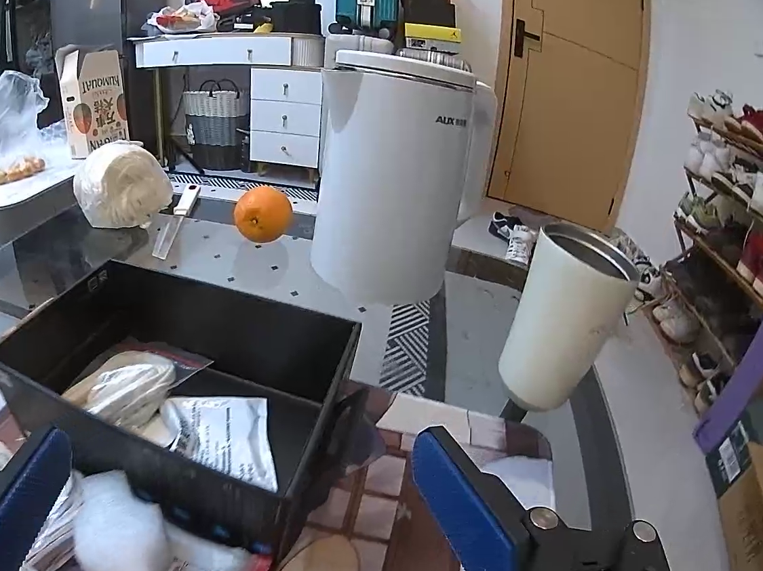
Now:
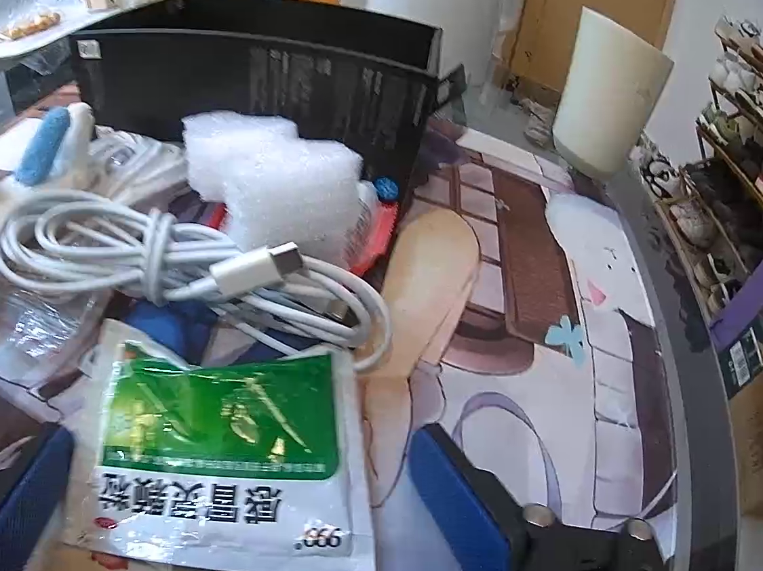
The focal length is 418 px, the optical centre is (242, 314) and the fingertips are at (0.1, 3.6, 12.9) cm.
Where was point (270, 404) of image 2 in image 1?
out of view
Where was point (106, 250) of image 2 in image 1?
out of view
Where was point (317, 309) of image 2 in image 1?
out of view
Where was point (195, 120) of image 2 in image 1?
[92, 487]
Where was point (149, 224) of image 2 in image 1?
out of view
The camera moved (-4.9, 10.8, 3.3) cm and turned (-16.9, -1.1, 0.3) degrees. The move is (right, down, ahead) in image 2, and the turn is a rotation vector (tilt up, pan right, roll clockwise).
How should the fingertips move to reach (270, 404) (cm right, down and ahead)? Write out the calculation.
In image 1: out of view, so can't triangulate
Estimated depth: about 11.2 cm
Right of the camera = (x - centre x) * depth / focal length = (270 - 242) * 11.2 / 418 = 0.8 cm
Down from the camera = (y - centre y) * depth / focal length = (404 - 314) * 11.2 / 418 = 2.4 cm
Offset = (right, down, depth) - fingertips = (0.8, 2.4, 11.2) - (0.1, 3.6, 12.9) = (0.7, -1.2, -1.7) cm
Would the fingertips close on that exact spot? maybe
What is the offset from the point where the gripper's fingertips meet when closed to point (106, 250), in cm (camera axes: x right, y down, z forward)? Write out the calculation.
In image 1: out of view, so can't triangulate
Estimated depth: about 11.6 cm
Right of the camera: about -4.0 cm
Down from the camera: about -1.9 cm
Offset = (right, down, depth) - fingertips = (-4.0, -1.9, 11.6) - (0.1, 3.6, 12.9) = (-4.1, -5.5, -1.3) cm
Would the fingertips close on that exact spot? no
